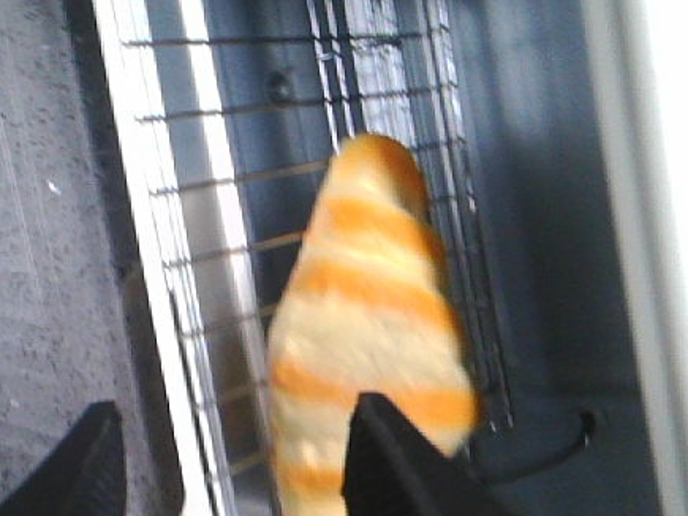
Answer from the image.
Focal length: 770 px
Compared with the fingertips, the bread at 362,318 sits off to the side by 4 centimeters right.
Along the gripper's pointing direction, the bread at 362,318 lies ahead of the fingertips by 12 centimeters.
